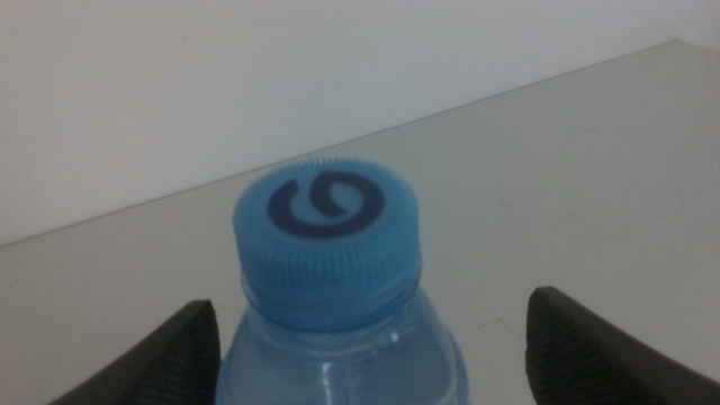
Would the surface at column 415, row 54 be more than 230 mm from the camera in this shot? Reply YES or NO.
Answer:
YES
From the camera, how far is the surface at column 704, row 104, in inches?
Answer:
18.7
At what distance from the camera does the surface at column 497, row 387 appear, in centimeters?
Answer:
24.4
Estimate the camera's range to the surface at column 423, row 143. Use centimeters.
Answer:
43.5
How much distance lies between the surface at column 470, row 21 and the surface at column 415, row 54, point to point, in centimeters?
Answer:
5.5
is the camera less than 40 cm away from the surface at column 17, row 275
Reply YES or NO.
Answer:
YES
